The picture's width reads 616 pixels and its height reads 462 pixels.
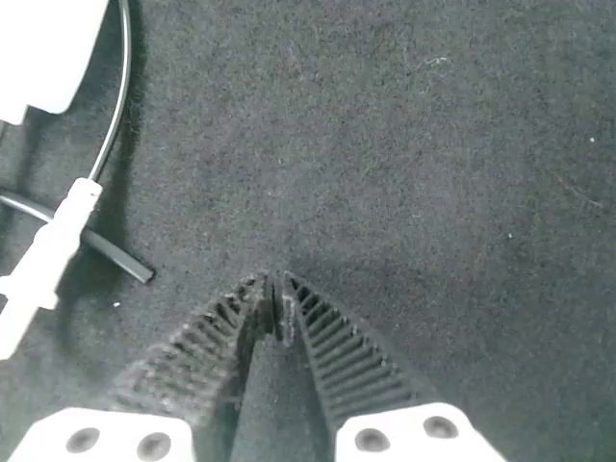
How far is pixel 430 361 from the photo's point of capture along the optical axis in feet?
0.438

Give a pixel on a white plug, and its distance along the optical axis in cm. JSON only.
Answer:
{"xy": [43, 261], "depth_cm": 11.8}

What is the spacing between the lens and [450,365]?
0.133 metres

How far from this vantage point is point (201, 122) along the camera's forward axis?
0.141 m

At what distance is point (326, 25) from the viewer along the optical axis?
0.143 meters

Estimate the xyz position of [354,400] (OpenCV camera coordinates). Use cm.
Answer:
(1.0, 3.4, 8.4)

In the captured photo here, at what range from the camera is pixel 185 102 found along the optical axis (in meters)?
0.141

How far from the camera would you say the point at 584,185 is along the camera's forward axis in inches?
5.42

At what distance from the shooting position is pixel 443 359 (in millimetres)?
134

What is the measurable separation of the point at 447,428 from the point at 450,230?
7.2 centimetres

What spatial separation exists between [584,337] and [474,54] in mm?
95

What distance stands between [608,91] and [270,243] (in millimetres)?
119

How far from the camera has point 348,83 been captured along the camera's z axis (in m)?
0.141

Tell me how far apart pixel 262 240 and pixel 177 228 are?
0.027 m

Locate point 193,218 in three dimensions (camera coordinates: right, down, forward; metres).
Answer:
(-0.034, -0.002, 0.139)
